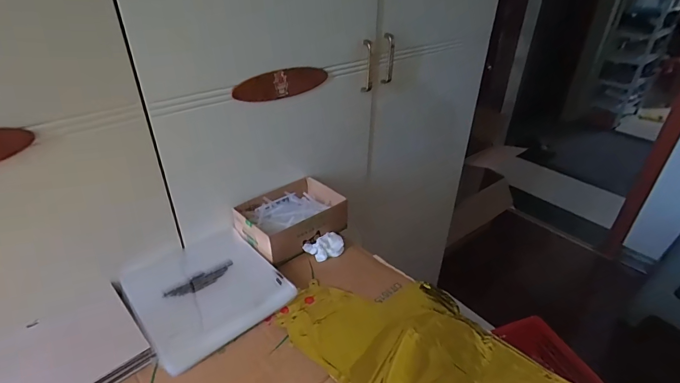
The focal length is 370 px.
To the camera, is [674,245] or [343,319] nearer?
[343,319]

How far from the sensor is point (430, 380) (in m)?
0.465

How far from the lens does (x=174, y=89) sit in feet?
2.339

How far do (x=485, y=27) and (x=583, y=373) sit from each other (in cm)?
91.5

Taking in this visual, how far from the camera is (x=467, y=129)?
1.209 metres

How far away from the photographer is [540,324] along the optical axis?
0.887 m

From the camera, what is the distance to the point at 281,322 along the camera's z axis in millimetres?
546

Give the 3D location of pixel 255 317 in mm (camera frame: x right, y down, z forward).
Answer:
(-126, 188, 557)

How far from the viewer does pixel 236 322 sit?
55.0cm

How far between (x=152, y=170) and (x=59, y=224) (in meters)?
0.155

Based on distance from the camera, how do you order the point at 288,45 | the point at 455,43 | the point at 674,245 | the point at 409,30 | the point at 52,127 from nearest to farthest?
the point at 52,127 < the point at 288,45 < the point at 455,43 < the point at 409,30 < the point at 674,245

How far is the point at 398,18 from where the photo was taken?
132.5 centimetres

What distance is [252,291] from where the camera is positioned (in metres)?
0.593

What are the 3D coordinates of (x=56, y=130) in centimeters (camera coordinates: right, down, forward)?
(-43.4, -9.3, 57.0)

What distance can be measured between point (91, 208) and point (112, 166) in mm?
74

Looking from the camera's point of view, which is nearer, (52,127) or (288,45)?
(52,127)

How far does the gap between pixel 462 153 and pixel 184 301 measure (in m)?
0.980

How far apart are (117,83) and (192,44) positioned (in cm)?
15.6

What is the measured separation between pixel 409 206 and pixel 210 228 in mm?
882

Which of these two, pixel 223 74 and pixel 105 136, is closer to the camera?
pixel 105 136

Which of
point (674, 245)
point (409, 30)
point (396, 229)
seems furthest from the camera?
point (674, 245)

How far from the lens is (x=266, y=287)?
0.596m

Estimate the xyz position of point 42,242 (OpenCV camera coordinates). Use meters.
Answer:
(-0.443, 0.076, 0.554)
